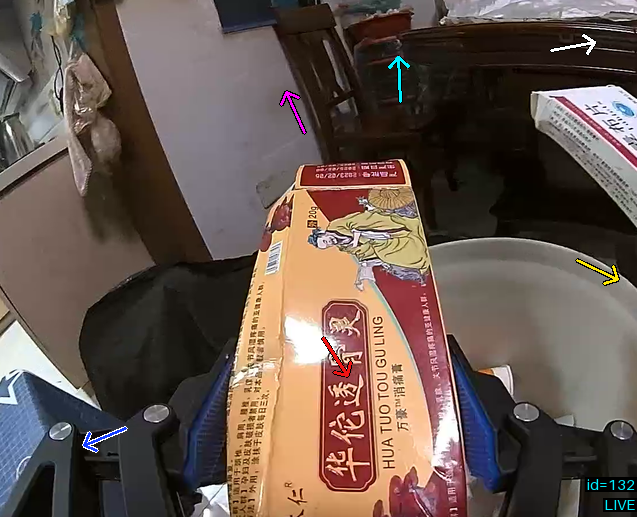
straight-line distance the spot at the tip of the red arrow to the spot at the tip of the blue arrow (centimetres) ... 7.3
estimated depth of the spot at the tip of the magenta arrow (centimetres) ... 119.7
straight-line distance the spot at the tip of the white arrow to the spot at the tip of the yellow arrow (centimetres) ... 43.1
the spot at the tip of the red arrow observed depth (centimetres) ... 9.4
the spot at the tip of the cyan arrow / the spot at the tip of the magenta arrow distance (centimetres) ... 54.7
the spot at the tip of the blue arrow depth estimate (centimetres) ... 6.4
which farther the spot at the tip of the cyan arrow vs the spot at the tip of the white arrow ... spot at the tip of the cyan arrow
